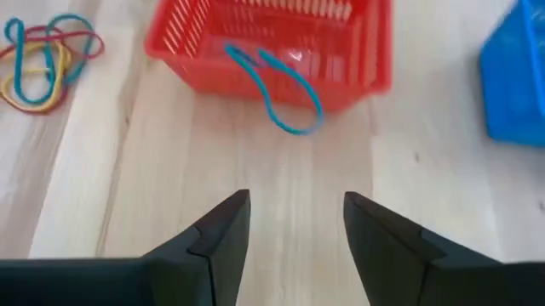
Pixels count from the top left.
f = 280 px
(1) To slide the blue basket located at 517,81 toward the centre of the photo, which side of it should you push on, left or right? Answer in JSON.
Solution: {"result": "right"}
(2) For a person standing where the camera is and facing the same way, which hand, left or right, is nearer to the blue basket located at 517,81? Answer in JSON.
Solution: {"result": "right"}
